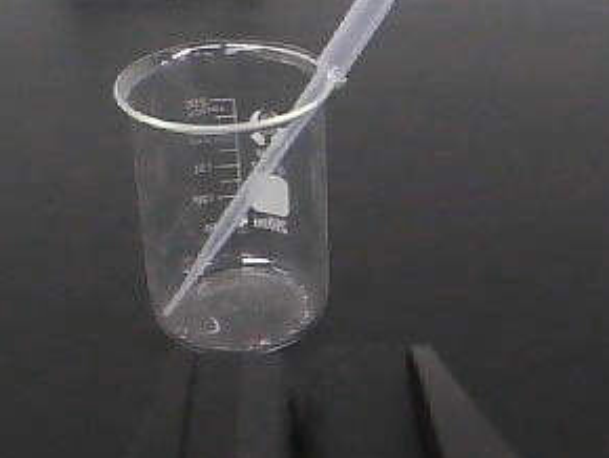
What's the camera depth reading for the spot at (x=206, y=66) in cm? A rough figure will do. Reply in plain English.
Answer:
The spot at (x=206, y=66) appears at a camera distance of 39 centimetres.
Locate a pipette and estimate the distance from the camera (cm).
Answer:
(x=271, y=158), 34 centimetres
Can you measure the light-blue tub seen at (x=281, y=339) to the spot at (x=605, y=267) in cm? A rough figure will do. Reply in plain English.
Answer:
I can't find the light-blue tub in this picture.
